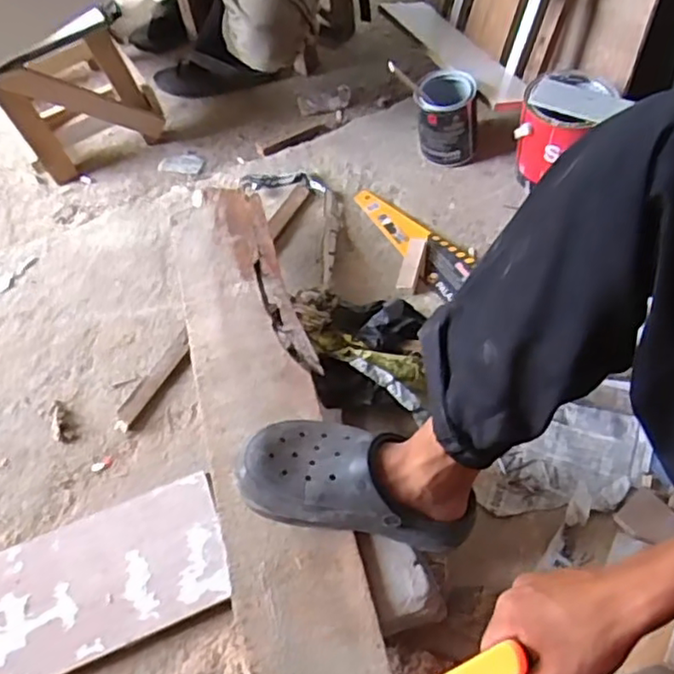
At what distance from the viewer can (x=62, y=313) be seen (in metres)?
1.06

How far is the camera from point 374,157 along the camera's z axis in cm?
121.0

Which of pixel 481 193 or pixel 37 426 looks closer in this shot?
pixel 37 426

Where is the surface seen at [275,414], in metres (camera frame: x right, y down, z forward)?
(-0.074, 0.099, 0.820)

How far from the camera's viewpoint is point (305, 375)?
837 mm

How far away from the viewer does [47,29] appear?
3.514 ft

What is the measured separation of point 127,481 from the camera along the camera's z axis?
0.88m

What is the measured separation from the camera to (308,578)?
27.47 inches

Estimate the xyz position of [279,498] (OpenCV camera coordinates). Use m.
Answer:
(-0.058, 0.172, 0.683)

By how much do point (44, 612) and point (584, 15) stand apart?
120.9 cm

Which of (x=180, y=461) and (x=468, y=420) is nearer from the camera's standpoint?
(x=468, y=420)

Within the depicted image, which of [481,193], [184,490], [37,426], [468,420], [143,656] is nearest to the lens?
[468,420]

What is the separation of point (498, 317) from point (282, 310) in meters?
0.43

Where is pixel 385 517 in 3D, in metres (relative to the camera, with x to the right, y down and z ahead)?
(0.053, 0.191, 0.671)

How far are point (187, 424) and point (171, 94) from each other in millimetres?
823

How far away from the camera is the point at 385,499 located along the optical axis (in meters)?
0.66

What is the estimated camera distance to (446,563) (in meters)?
0.77

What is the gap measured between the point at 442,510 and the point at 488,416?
15.1 centimetres

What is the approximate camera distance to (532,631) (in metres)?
0.40

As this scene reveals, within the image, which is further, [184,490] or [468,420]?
[184,490]

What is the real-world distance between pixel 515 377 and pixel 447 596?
0.35 metres

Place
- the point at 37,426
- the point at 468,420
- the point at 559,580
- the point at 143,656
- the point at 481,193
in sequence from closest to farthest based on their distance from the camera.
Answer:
the point at 559,580 → the point at 468,420 → the point at 143,656 → the point at 37,426 → the point at 481,193

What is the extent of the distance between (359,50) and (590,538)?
1163 mm
